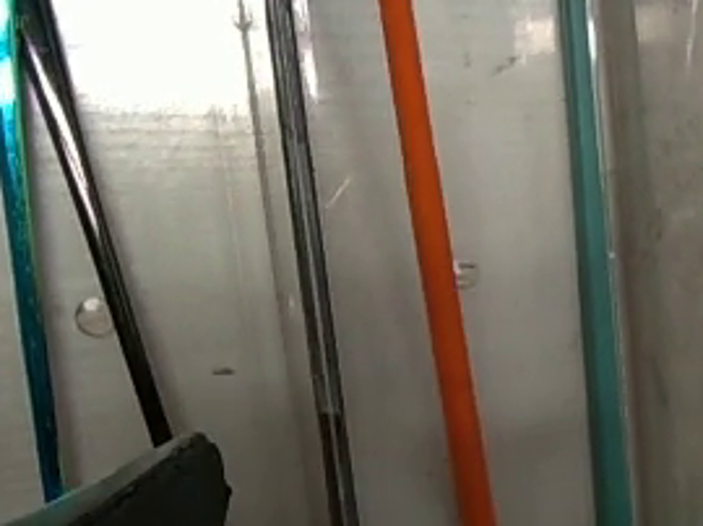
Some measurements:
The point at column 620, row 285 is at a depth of 0.237 m.
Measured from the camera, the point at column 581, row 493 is 0.240 m away.
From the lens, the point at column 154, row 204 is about 0.222 m away.
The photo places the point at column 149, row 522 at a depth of 0.125 m.
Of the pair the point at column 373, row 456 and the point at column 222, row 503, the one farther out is the point at column 373, row 456.
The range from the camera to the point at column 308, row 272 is 0.168 m.
